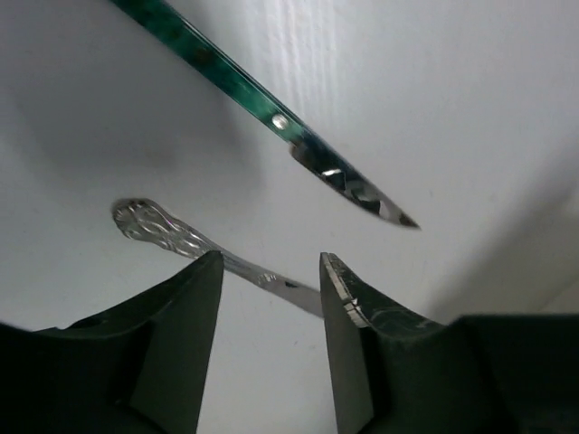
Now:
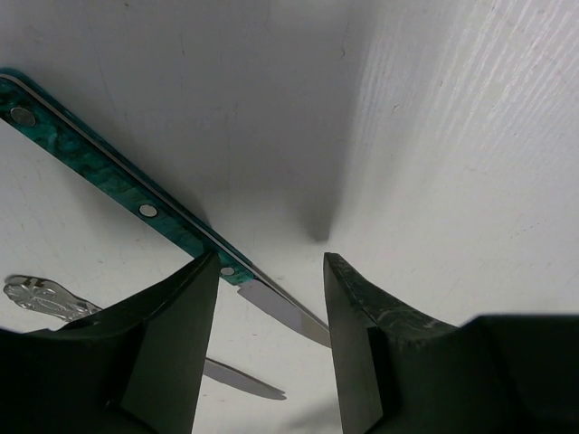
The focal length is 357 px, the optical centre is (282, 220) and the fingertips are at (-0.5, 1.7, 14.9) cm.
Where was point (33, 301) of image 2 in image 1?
[137, 225]
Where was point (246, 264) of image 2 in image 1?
[294, 120]
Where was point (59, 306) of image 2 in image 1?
[159, 228]
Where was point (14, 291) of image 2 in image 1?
[122, 215]
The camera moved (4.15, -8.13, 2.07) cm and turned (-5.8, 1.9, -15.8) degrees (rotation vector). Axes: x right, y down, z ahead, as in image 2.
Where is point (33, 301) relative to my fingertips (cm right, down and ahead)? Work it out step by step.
Match in image 1: (137, 225)
Lens distortion: small
Corrected for the turn = (137, 225) rotated by (5.8, -1.9, 15.8) degrees = (131, 147)
Shift in y = 147 - 301 = -154 px
Pixels from centre = 147 - 220 = -73 px
Depth = (focal length · move down - pixels from centre · move ahead) / shift = (357 · (-8.13) - (-73) · 2.07) / (-154) = (-2902.41 - (-151.11)) / (-154) = -2751.3 / (-154) = 17.9 cm
Right of the camera ≈ -12.7 cm
Down from the camera ≈ 4.1 cm
Offset = (right, down, depth) - fingertips = (-12.7, 4.1, 17.9) - (-0.5, 1.7, 14.9) = (-12.2, 2.4, 3.0) cm
Between the fingers? no
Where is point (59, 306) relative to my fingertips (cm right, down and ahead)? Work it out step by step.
Match in image 1: (159, 228)
Lens distortion: small
Corrected for the turn = (159, 228) rotated by (5.8, -1.9, 15.8) degrees = (152, 156)
Shift in y = 156 - 306 = -150 px
Pixels from centre = 156 - 220 = -64 px
Depth = (focal length · move down - pixels from centre · move ahead) / shift = (357 · (-8.13) - (-64) · 2.07) / (-150) = (-2902.41 - (-132.48)) / (-150) = -2769.93 / (-150) = 18.5 cm
Right of the camera ≈ -11.8 cm
Down from the camera ≈ 4.6 cm
Offset = (right, down, depth) - fingertips = (-11.8, 4.6, 18.5) - (-0.5, 1.7, 14.9) = (-11.3, 2.9, 3.6) cm
Between the fingers? no
